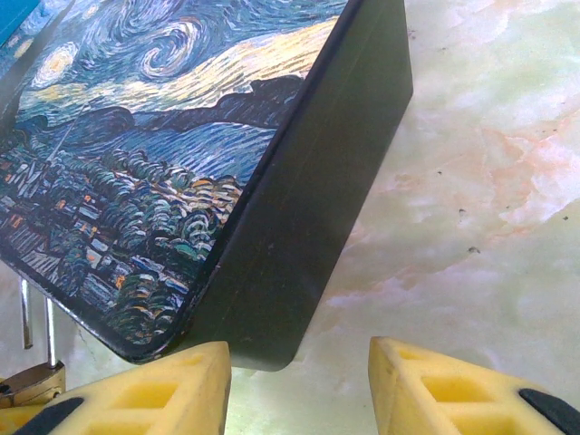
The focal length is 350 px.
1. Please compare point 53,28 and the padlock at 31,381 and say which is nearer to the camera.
the padlock at 31,381
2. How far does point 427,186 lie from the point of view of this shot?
approx. 17.1 cm
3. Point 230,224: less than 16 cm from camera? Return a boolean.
true
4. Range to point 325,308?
approx. 16.4 cm
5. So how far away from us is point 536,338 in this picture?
approx. 13.0 cm
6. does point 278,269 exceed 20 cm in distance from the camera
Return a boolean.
false
